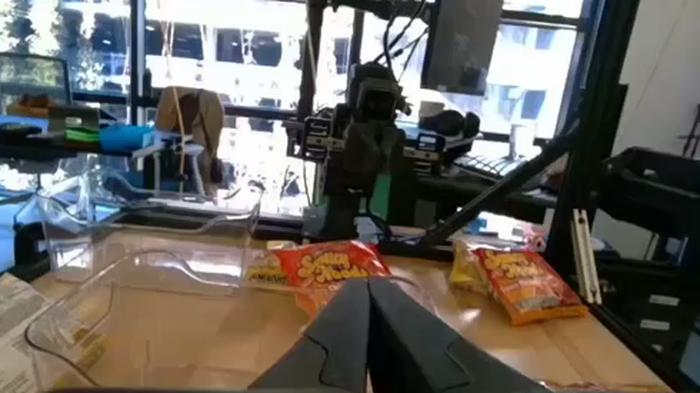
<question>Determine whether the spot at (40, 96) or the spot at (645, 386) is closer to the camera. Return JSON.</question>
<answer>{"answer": "spot at (645, 386)"}</answer>
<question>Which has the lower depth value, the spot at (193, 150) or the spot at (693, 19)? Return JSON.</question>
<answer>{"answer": "spot at (193, 150)"}</answer>
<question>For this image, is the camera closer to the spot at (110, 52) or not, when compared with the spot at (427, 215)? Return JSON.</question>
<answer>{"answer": false}</answer>
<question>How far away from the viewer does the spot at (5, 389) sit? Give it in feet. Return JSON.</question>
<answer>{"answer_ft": 1.0}</answer>
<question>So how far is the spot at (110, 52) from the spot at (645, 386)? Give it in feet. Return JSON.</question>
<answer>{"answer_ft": 12.4}</answer>
